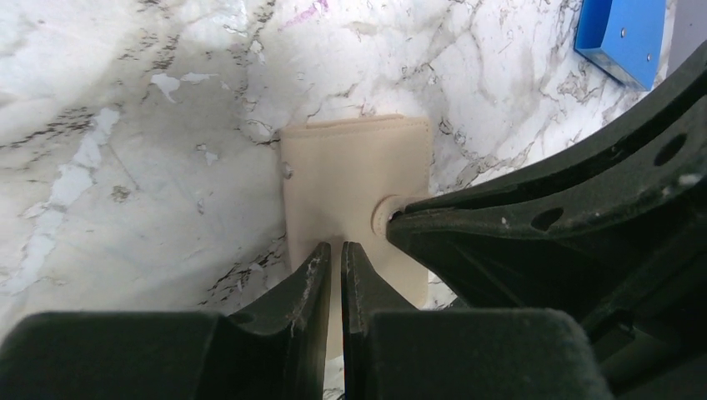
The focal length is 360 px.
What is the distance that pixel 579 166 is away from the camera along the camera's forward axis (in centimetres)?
11.1

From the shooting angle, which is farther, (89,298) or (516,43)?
(516,43)

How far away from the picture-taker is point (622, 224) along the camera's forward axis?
0.084m

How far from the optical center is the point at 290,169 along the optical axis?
0.468ft

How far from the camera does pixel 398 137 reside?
164 mm

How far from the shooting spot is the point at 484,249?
12.8cm

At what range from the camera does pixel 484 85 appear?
22.8 cm

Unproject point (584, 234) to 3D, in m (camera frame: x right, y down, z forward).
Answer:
(0.056, 0.007, 0.088)

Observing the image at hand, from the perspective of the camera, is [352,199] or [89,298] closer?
[89,298]

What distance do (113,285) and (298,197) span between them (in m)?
0.070

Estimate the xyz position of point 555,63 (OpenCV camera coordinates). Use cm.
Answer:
(15.6, -11.1, 28.2)

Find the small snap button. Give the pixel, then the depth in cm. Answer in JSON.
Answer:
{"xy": [382, 213], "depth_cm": 16.7}

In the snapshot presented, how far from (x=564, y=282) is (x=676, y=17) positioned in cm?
57.2

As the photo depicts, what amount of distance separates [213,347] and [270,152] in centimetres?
11.8

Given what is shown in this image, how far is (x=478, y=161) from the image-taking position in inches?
9.46

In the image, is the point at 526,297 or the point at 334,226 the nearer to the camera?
the point at 526,297

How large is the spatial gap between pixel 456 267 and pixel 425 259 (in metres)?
0.015

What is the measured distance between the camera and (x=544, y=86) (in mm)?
277
